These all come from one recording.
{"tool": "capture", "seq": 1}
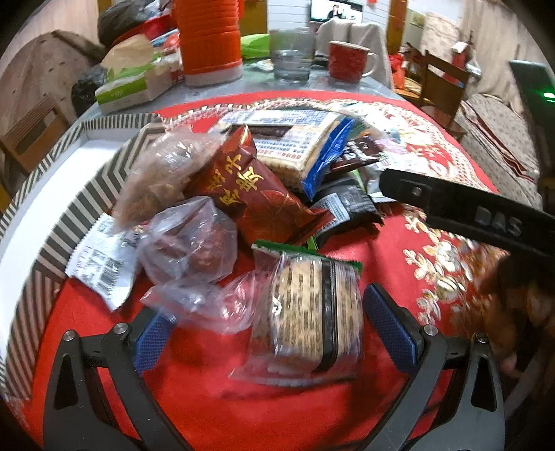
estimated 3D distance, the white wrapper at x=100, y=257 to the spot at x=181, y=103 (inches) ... 12
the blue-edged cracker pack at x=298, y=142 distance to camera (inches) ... 4
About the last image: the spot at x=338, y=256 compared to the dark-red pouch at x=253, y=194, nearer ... dark-red pouch at x=253, y=194
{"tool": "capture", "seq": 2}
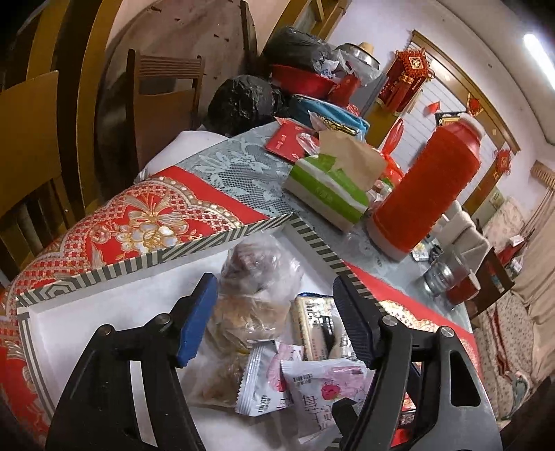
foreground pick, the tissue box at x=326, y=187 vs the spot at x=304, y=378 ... spot at x=304, y=378
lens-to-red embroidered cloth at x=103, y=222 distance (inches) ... 7
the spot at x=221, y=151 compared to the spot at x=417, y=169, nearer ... spot at x=417, y=169
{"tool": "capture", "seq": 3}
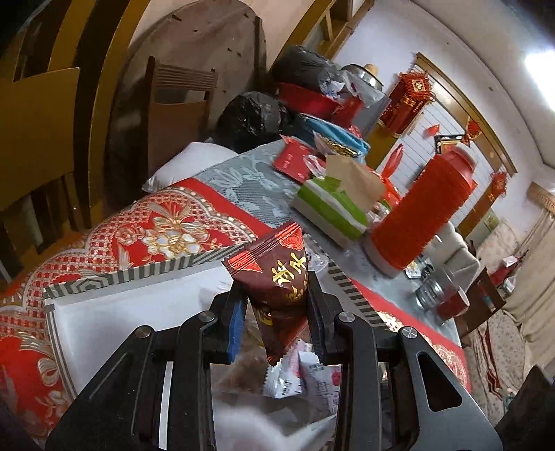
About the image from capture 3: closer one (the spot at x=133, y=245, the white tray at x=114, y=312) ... white tray at x=114, y=312
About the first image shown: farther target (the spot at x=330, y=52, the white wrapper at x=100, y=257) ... spot at x=330, y=52
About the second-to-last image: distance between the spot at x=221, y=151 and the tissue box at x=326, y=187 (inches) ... 9
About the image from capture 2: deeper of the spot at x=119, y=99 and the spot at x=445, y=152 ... spot at x=119, y=99
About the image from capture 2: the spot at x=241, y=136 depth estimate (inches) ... 21
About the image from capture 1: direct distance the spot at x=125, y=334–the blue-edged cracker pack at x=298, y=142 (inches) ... 5
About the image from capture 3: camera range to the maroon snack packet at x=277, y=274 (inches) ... 4
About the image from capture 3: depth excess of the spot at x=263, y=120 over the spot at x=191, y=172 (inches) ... 7
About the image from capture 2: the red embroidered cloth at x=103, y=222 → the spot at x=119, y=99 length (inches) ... 23
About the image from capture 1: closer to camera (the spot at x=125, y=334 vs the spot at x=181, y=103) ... spot at x=125, y=334
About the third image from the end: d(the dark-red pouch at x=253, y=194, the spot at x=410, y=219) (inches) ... 5
